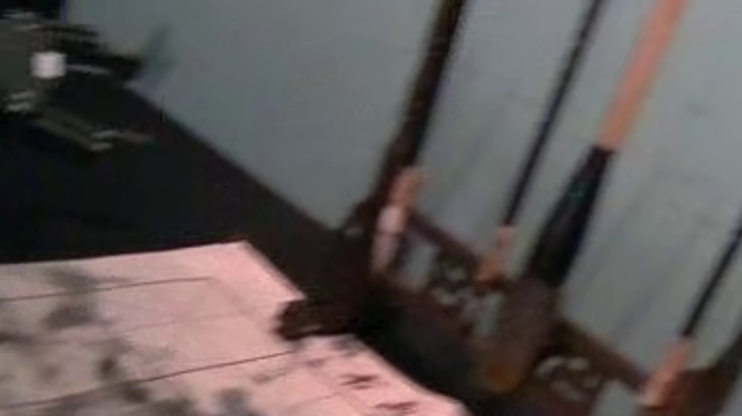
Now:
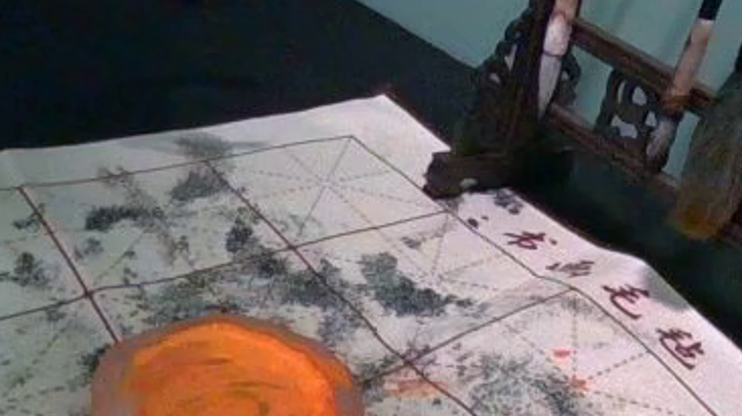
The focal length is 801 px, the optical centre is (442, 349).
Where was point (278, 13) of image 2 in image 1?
[143, 155]
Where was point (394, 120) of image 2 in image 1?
[251, 266]
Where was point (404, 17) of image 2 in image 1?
[259, 169]
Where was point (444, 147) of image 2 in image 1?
[295, 295]
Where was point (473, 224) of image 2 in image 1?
[316, 364]
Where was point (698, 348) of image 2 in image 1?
out of view
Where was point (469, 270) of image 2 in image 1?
[310, 406]
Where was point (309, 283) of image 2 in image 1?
[170, 411]
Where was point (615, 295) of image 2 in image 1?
out of view
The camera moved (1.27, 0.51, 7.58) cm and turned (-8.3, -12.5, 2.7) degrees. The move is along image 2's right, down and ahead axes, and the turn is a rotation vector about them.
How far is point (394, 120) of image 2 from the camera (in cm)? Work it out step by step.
In image 1: (251, 266)
Lens distortion: small
Corrected for the turn = (251, 266) rotated by (8.3, 12.5, -2.7) degrees = (421, 155)
Disparity in y = 155 − 120 = 35 px
Pixels from centre = 155 − 349 = -194 px
Depth = (focal length × move down − pixels from centre × move ahead) / disparity = (801 × 0.51 − (-194) × 7.58) / 35 = (408.51 − (-1470.52)) / 35 = 1879.03 / 35 = 53.7 cm
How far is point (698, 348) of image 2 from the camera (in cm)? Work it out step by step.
In image 1: out of view, so can't triangulate
Depth ≈ 37.2 cm
